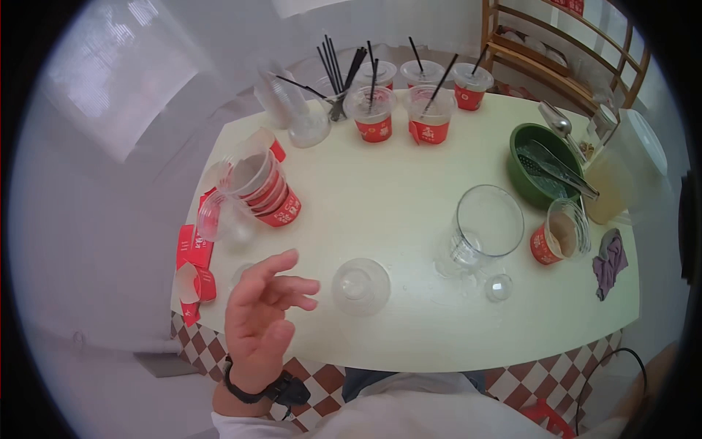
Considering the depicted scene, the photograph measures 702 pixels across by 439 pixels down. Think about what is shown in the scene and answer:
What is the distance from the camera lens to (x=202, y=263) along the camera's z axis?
0.435 metres

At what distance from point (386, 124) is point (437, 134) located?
0.328ft

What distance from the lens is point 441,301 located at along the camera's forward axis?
12.44 inches

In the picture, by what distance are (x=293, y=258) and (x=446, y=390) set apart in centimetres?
35.5

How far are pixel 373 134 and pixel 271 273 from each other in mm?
348

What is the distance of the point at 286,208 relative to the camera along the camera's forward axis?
374mm

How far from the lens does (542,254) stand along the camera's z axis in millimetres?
264

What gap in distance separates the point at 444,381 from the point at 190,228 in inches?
26.77

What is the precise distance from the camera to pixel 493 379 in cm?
73.5

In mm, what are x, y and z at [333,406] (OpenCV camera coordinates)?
(-28, 255, 246)

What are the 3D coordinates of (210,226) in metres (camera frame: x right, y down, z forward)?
(-0.283, -0.004, 0.382)

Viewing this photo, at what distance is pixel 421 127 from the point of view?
369mm

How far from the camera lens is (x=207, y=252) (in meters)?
0.441

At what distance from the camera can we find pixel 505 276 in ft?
0.917

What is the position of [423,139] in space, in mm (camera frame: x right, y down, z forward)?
(138, -173, 402)

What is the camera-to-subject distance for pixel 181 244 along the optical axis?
47.2 centimetres
